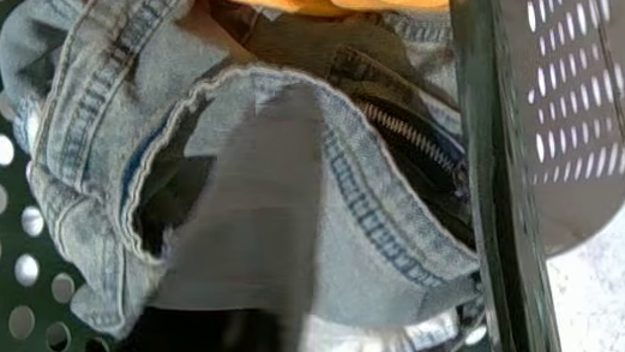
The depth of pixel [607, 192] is 44.0 centimeters.
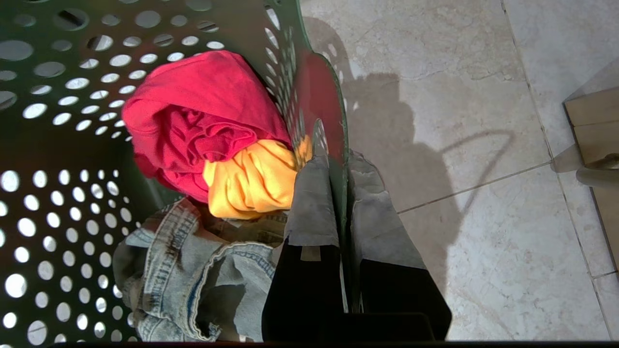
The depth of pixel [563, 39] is 50.0 centimeters.
